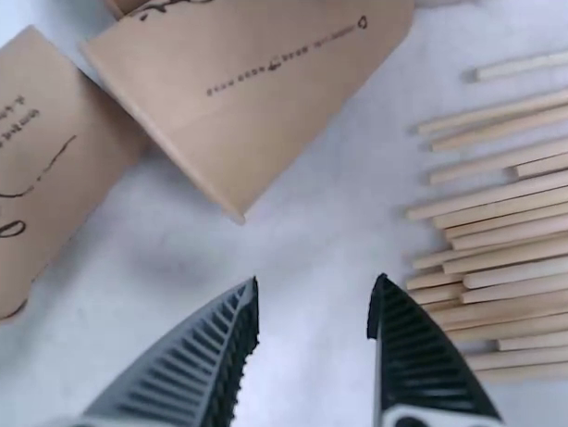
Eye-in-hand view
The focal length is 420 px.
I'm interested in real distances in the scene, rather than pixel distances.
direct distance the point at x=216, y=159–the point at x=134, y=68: 3 centimetres
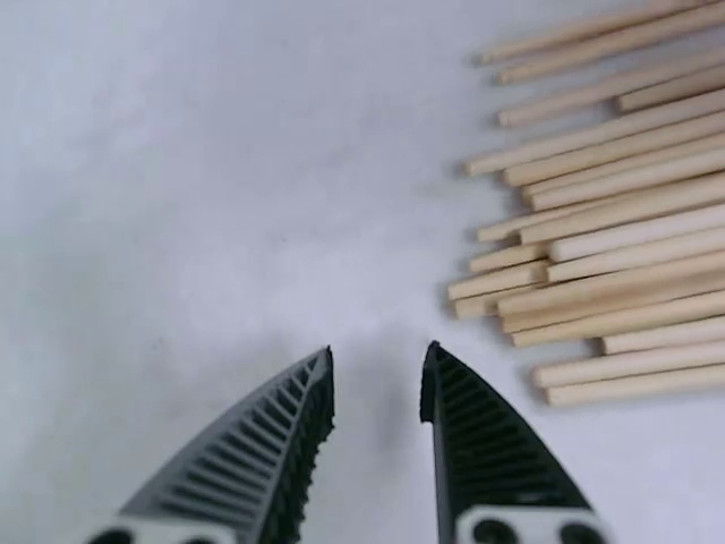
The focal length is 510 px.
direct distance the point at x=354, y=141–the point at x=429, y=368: 6 centimetres
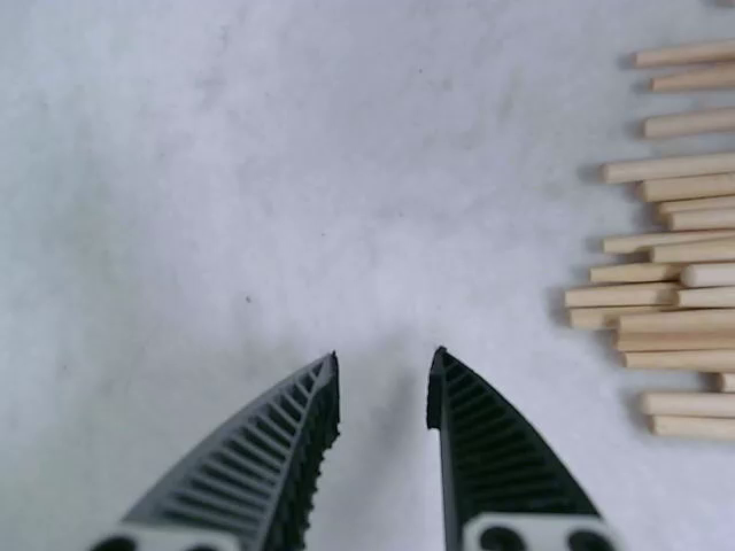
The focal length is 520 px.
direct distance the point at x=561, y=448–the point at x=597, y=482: 1 centimetre
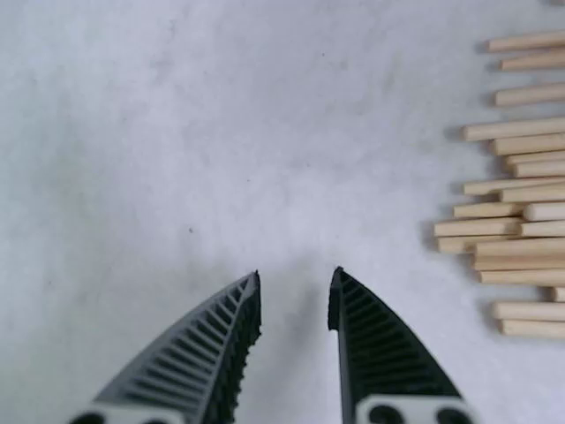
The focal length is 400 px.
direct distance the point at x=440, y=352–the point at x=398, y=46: 10 centimetres
